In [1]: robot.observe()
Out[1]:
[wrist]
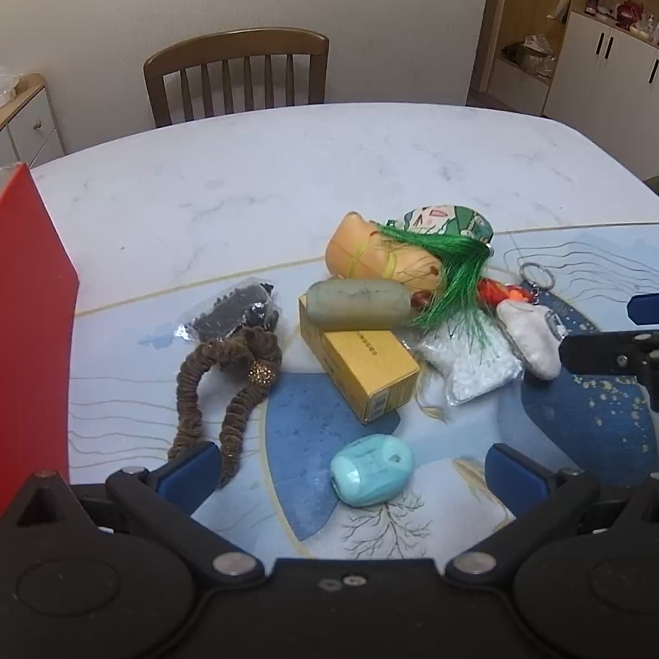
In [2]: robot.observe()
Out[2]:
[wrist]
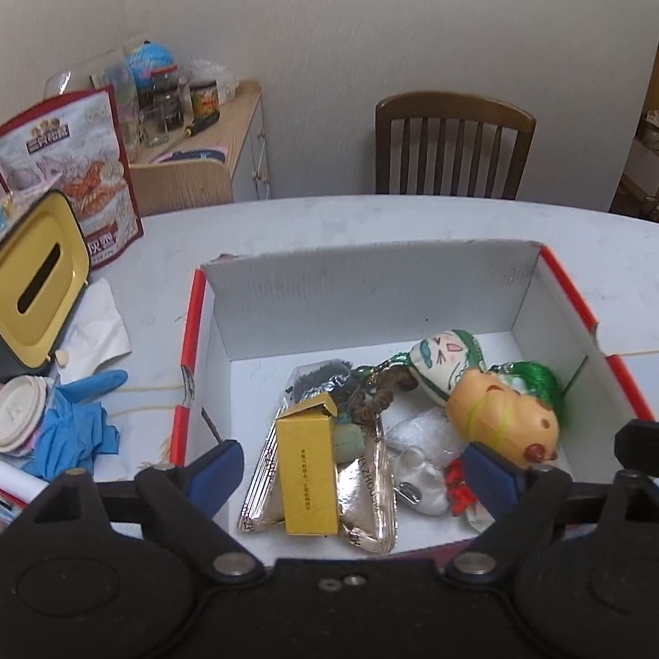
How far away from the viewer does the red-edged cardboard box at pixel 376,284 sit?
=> 318 millimeters
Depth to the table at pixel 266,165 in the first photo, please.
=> 351 millimeters
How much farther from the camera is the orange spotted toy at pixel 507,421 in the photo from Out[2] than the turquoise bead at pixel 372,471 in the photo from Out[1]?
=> 47 millimeters
